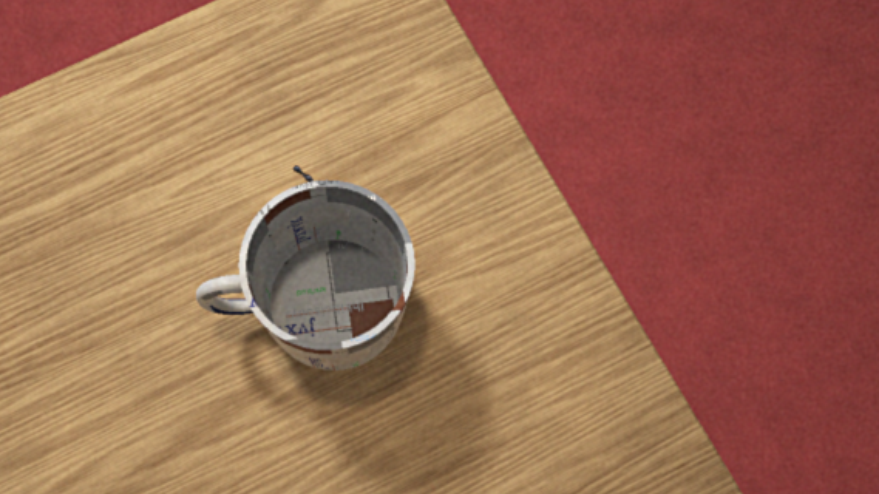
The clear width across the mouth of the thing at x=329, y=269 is 86 mm.
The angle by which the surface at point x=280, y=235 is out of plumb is 1 deg.
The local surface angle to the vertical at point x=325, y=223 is 1 deg.
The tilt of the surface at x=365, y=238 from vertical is 2 deg.
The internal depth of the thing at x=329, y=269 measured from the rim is 93 mm.
